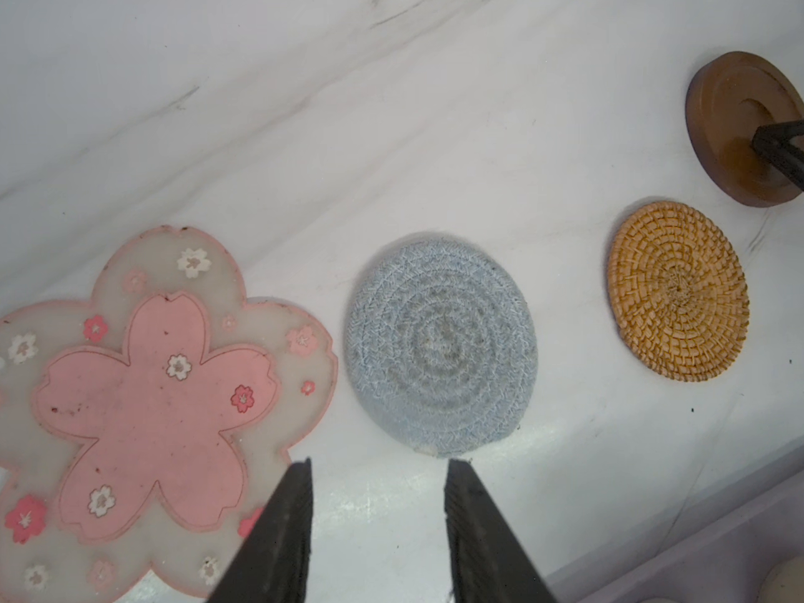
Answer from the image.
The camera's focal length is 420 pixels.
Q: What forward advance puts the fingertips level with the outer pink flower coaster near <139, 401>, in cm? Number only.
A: 7.5
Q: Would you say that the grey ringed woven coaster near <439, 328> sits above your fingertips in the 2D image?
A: yes
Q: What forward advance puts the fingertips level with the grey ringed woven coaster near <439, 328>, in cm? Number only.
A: 11.9
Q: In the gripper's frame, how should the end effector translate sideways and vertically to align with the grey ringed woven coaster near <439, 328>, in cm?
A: 3.0 right, then 4.7 down
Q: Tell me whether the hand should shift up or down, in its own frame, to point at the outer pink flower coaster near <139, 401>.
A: down
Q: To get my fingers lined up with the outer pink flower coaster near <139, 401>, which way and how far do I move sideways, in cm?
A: 10.7 left
